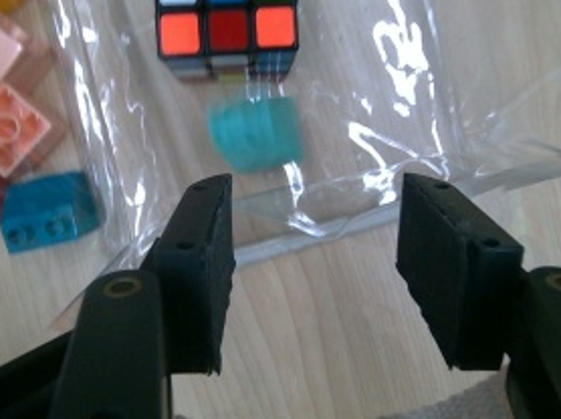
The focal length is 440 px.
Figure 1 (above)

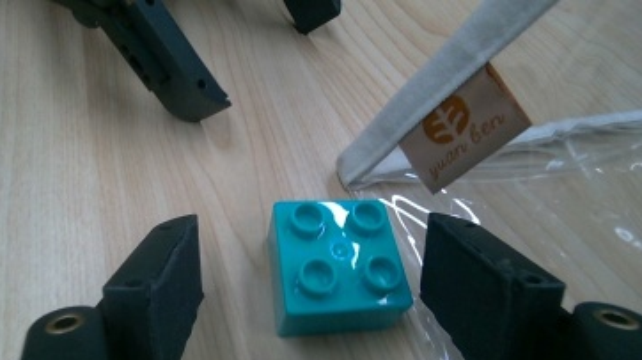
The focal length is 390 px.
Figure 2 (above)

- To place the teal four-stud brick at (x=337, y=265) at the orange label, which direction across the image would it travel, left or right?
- right
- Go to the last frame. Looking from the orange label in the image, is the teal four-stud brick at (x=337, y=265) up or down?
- down
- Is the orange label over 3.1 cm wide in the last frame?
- nope
